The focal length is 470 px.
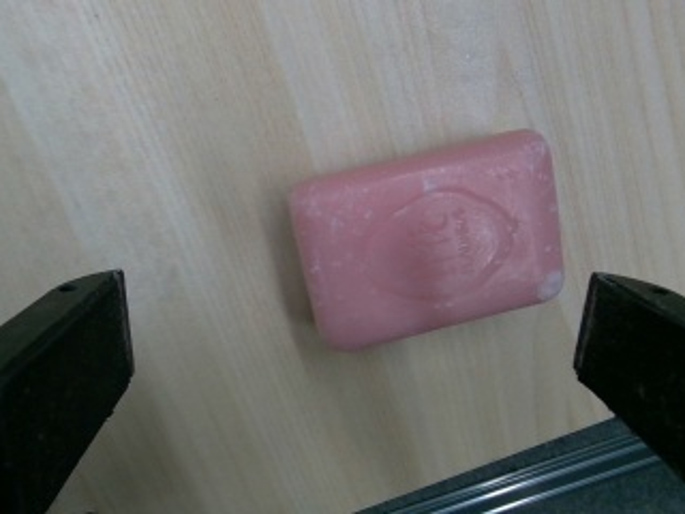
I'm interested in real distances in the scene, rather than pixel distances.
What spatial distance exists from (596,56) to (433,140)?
60mm

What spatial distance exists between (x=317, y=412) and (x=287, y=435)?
1.5 cm

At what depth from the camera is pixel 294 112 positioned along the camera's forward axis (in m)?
0.15

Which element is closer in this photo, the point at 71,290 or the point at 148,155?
the point at 71,290

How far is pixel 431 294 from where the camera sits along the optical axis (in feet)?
0.45

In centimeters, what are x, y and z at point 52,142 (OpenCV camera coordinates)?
(-9.1, -3.6, 14.0)

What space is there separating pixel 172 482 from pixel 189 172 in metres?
0.12

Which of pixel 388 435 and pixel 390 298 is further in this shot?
pixel 388 435

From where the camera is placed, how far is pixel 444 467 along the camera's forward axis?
185mm

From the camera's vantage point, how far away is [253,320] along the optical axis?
0.16 metres

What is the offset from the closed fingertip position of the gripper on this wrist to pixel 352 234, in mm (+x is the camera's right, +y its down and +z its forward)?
(1, -13, 17)

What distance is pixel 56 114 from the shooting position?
13.9cm

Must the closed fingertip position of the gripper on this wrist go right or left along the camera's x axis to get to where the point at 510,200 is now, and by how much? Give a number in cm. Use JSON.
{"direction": "right", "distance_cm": 4.6}

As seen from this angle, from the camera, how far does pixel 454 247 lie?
0.440ft

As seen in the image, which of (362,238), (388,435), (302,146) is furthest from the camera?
(388,435)

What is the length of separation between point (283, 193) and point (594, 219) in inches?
4.33

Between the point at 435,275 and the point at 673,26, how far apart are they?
11.7 cm

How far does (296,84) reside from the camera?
0.481ft

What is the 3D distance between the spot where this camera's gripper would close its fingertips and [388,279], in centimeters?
2.4

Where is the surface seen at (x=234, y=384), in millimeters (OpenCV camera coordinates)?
(-39, 46, 166)

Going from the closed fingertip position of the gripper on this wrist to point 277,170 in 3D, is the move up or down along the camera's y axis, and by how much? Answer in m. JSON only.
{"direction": "up", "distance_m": 0.035}

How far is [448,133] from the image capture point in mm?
157

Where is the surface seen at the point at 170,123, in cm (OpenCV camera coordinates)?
(-5.5, -4.2, 14.4)

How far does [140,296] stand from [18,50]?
84 millimetres

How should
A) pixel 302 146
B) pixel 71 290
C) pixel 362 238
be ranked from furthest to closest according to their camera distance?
pixel 302 146, pixel 362 238, pixel 71 290

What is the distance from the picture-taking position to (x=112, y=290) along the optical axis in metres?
0.08

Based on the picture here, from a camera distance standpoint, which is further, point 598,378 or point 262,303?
point 262,303
